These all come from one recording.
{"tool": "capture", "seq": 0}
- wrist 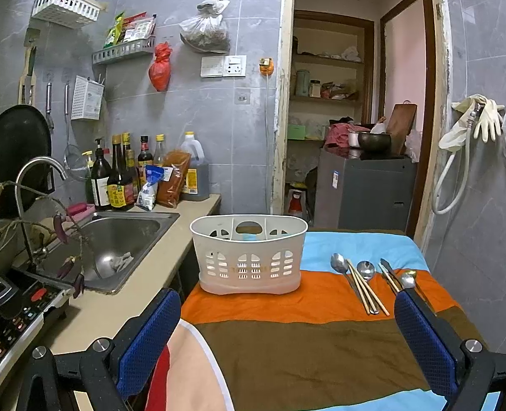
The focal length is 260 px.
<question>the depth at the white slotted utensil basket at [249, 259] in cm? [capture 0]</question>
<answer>about 39.6 centimetres</answer>
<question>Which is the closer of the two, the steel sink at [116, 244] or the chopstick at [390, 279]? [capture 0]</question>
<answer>the chopstick</answer>
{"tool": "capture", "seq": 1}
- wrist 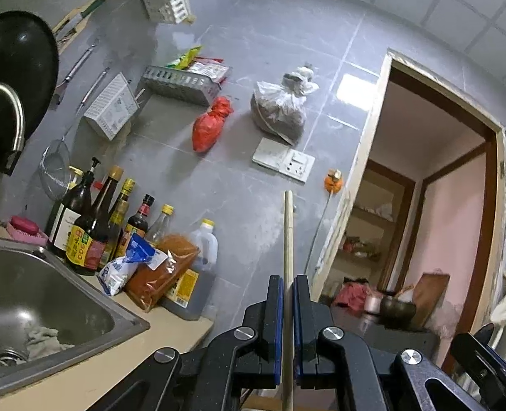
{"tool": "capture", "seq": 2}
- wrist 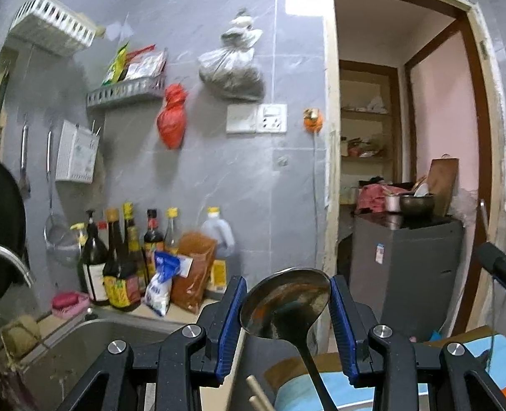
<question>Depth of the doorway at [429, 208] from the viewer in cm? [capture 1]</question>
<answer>about 165.7 centimetres</answer>
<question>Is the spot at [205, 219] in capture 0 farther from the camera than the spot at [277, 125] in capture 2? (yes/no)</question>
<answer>no</answer>
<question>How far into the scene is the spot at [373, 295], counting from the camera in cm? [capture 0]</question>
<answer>about 41.4 centimetres</answer>
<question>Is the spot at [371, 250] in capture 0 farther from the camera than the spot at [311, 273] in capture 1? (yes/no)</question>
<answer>no</answer>
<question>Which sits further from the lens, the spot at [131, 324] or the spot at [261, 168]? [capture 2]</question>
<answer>the spot at [261, 168]</answer>
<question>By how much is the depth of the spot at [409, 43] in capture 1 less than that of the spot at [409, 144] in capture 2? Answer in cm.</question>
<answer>83.7 centimetres</answer>
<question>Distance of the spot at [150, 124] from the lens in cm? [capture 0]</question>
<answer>about 95.2 centimetres</answer>
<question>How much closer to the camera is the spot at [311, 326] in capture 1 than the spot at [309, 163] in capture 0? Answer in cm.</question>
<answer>203.5 centimetres</answer>
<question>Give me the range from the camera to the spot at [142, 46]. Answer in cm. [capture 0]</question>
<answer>about 74.9 centimetres</answer>
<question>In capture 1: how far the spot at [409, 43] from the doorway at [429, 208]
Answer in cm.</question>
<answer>about 129.9 centimetres</answer>
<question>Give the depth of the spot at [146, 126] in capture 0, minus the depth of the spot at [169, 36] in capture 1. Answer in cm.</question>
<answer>22.3 centimetres</answer>
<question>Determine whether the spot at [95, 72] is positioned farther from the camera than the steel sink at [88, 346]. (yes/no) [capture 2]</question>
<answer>yes</answer>
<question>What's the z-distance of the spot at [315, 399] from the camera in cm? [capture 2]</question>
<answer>about 29.1 centimetres</answer>
